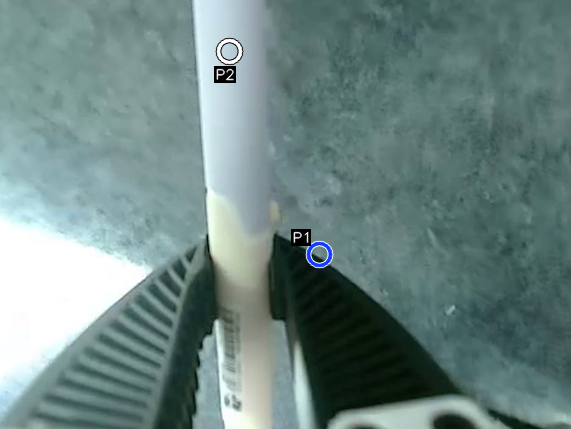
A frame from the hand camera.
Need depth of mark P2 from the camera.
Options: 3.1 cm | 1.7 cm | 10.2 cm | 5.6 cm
10.2 cm
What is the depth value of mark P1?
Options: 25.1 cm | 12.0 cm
25.1 cm
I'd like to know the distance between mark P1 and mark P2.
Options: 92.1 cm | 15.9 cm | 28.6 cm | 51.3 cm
15.9 cm
